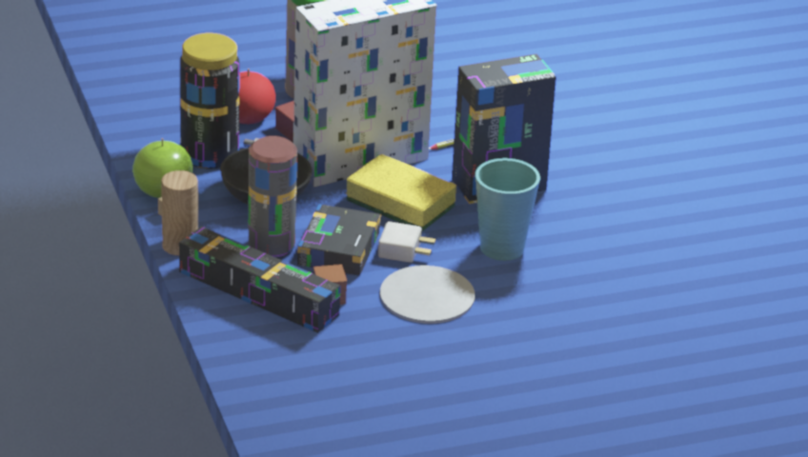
<question>Depth estimate for the surface at (x=432, y=273), please. In feet, please. Tell me briefly.</question>
<answer>I'd estimate 9.7 feet.</answer>
<question>Tell me how far into the scene the box at (x=362, y=84) sits, measured from the camera. In feet, please. Tell me briefly.</question>
<answer>Its depth is about 10.0 feet.</answer>
<question>Estimate the distance between the camera and the coaster at (x=427, y=294). In feet, please. Tell me briefly.</question>
<answer>It's 9.6 feet away.</answer>
